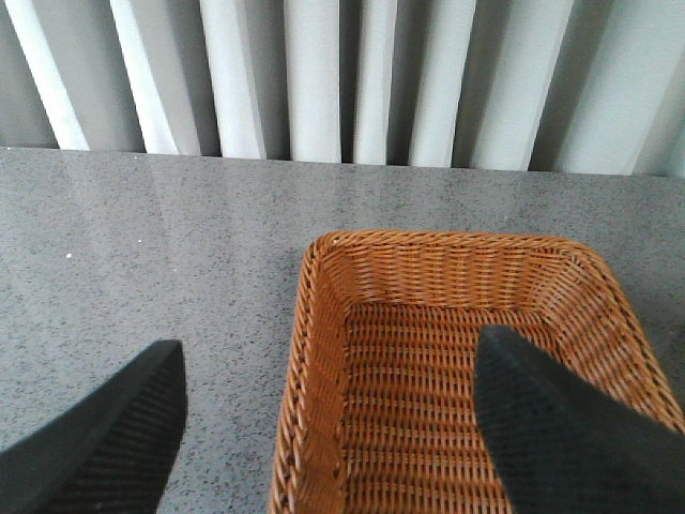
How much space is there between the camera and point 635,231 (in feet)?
1.861

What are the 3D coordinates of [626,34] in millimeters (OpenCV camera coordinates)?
(287, -201, 537)

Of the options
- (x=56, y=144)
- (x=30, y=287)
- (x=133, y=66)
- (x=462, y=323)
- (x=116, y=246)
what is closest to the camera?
(x=462, y=323)

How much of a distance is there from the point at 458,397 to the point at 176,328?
0.242 m

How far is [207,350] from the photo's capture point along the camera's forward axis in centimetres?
43.6

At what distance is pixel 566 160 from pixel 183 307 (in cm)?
48.2

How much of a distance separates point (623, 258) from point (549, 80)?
0.658 feet

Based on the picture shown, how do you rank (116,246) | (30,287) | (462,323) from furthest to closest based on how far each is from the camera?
(116,246) → (30,287) → (462,323)

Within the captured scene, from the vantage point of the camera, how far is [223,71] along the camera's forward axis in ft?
1.937

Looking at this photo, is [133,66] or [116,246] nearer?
[116,246]

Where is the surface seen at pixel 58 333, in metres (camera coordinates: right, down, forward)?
(-0.241, 0.085, 0.448)

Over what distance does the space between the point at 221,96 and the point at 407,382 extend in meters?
0.396

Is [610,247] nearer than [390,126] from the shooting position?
Yes

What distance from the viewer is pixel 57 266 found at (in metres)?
0.510

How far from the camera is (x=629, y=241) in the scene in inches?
21.84

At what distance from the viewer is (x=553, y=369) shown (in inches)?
3.56

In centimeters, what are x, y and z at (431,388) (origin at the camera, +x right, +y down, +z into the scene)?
(6.7, 11.7, 39.8)

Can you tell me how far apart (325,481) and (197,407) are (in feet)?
0.405

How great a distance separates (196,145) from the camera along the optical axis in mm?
670

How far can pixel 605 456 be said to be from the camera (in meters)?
0.068

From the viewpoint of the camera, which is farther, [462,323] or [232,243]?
[232,243]

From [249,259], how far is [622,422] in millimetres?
466

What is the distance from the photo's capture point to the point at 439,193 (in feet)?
2.013
